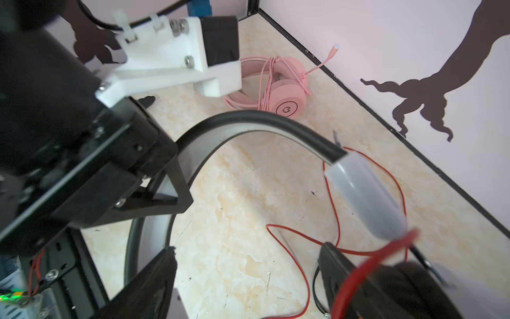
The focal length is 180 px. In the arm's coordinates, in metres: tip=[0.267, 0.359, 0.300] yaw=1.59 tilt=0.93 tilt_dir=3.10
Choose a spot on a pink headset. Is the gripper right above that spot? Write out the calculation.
Pink headset: pixel (284, 99)
Going straight down, the gripper lands at: (233, 248)
Gap right in the picture: about 0.100 m
Gap up in the picture: about 0.271 m
Picture right, in the arm's axes = (cos(yaw), sin(yaw)) = (cos(1.59), sin(1.59)) = (-0.019, 1.000)
Picture up, in the arm's axes = (-sin(yaw), cos(yaw)) = (-1.000, -0.019)
Move = gap right * picture right + gap up * picture up = 0.100 * (-0.019, 1.000) + 0.271 * (-1.000, -0.019) = (-0.273, 0.095) m
Target = tip + move = (0.267, 0.359) + (-0.273, 0.095) = (-0.006, 0.454) m
Length of the move = sqrt((-0.273)^2 + 0.095^2) = 0.289 m
Lined up (within 0.02 m)? 0.289 >= 0.02, so no
